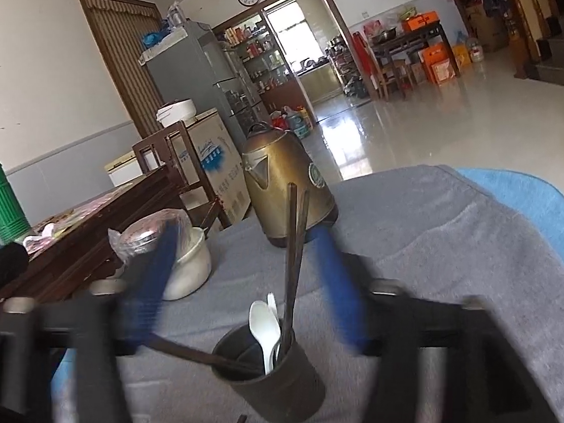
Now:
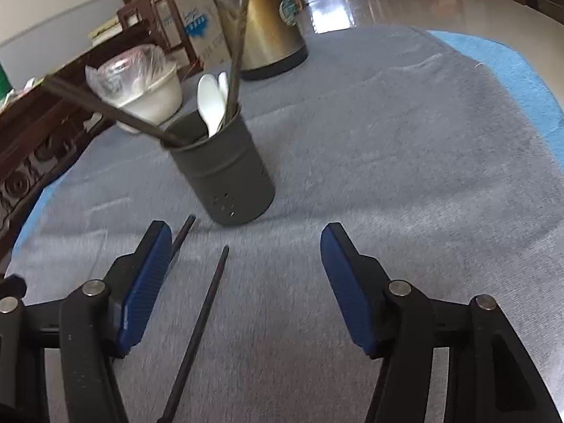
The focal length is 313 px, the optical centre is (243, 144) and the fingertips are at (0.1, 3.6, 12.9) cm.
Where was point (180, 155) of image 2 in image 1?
[238, 386]
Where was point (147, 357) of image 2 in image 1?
out of view
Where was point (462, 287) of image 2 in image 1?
out of view
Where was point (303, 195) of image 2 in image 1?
[355, 392]
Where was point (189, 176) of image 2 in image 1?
[247, 397]
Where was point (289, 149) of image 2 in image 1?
[335, 339]
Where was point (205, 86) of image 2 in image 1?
[257, 310]
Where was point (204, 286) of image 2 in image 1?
out of view
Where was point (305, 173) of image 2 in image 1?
[354, 367]
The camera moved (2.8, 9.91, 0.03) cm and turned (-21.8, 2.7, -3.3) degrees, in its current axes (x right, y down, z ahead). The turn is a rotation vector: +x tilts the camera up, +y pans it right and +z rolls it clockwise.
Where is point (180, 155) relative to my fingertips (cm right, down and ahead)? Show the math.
In image 1: (238, 386)
Lens distortion: too large to triangulate
Depth: about 25.8 cm
Right of the camera = (x - centre x) * depth / focal length = (180 - 243) * 25.8 / 313 = -5.2 cm
Down from the camera = (y - centre y) * depth / focal length = (155 - 144) * 25.8 / 313 = 0.9 cm
From the fingertips = (right, down, depth) - fingertips = (-5.2, 0.9, 25.8) - (0.1, 3.6, 12.9) = (-5.3, -2.7, 12.9) cm
Between the fingers? no
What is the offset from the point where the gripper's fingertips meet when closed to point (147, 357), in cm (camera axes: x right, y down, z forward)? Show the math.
In image 1: out of view, so can't triangulate
Depth: about 20.2 cm
Right of the camera: about -7.8 cm
Down from the camera: about 17.3 cm
From the fingertips = (right, down, depth) - fingertips = (-7.8, 17.3, 20.2) - (0.1, 3.6, 12.9) = (-7.9, 13.7, 7.3) cm
Between the fingers? no
